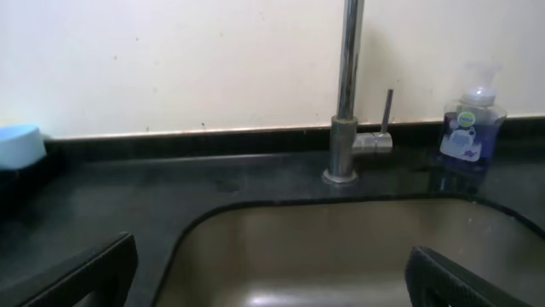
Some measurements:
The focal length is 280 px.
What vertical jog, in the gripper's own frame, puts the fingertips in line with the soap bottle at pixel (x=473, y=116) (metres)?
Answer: Shift 0.062 metres down.
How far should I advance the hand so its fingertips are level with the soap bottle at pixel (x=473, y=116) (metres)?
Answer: Something like 0.313 metres.
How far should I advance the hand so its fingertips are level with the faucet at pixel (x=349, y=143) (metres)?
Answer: Something like 0.278 metres.
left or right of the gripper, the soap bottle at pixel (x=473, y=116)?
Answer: Easy: right.
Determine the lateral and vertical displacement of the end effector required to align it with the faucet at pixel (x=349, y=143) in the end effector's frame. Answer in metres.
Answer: Move the gripper 0.102 metres to the right and 0.090 metres down.
